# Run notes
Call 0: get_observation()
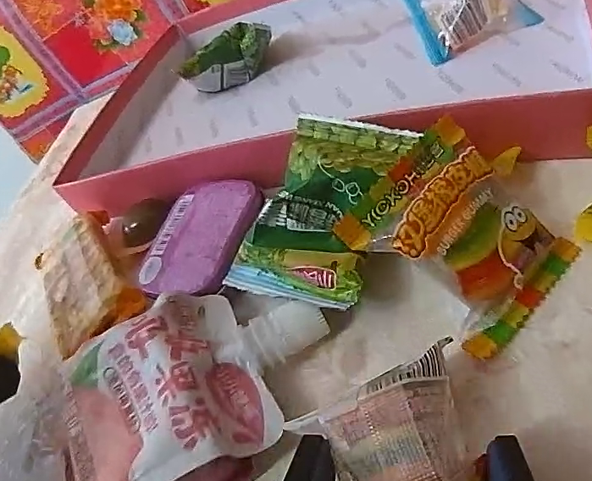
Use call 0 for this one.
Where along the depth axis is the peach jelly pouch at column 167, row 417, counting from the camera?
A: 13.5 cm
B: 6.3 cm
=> A
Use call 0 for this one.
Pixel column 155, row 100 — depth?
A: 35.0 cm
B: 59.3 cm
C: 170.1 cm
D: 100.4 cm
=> A
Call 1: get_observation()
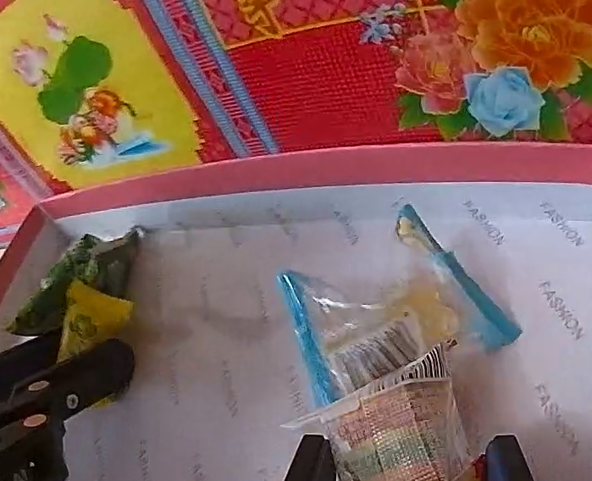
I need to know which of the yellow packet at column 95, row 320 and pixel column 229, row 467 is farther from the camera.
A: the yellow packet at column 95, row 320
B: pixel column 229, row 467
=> A
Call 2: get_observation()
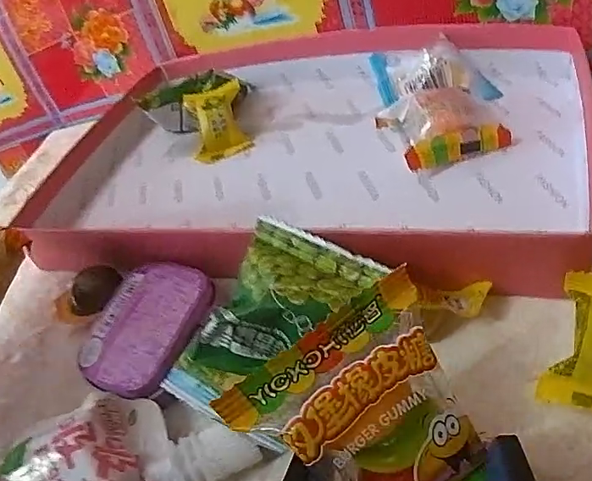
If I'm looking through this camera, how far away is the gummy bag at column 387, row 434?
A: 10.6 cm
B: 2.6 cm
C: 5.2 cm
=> A
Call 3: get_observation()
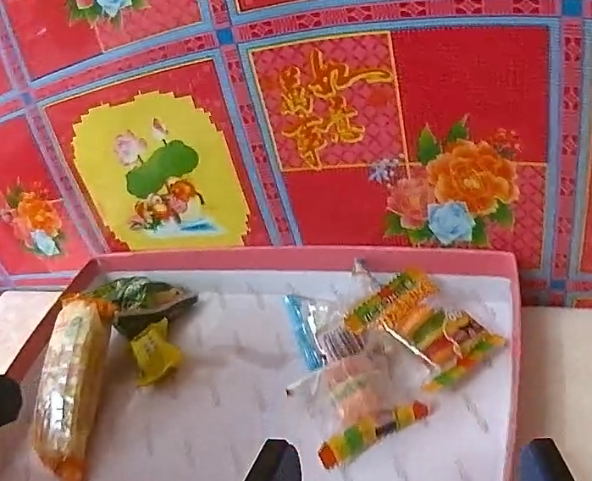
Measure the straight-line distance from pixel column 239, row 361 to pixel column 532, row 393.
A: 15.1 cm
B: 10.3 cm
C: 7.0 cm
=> A
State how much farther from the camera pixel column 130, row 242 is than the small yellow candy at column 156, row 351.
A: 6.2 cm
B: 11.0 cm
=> A
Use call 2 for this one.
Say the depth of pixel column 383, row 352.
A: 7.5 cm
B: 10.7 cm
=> B
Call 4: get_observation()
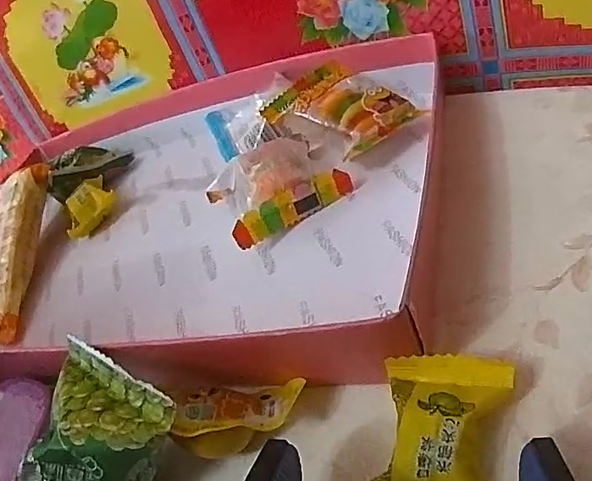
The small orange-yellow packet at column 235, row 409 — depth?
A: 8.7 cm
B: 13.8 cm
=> B
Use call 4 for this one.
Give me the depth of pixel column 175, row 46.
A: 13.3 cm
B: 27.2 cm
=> B
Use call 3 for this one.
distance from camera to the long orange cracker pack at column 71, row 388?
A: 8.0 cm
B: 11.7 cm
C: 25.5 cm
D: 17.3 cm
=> C
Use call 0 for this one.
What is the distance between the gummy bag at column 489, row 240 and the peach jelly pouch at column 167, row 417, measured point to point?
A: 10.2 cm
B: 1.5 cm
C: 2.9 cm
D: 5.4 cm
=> A
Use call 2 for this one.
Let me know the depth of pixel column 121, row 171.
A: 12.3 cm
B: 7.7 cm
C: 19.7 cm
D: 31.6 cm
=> D
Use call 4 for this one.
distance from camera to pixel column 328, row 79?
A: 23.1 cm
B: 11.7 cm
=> A
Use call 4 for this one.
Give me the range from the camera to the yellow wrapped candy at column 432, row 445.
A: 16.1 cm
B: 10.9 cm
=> B
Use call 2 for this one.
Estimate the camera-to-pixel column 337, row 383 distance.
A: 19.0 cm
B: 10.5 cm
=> B
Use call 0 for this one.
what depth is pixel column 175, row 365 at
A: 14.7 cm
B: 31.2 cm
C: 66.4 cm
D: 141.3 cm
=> A
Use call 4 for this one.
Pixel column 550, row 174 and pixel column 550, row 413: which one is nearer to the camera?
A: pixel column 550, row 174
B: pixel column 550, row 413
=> B
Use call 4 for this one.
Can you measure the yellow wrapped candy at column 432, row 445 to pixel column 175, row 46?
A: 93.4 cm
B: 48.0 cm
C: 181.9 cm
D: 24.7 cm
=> D
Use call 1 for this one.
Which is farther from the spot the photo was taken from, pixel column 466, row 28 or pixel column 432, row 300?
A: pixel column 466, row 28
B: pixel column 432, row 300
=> B
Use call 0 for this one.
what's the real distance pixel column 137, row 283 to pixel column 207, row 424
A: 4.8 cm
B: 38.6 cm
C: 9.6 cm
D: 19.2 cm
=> C
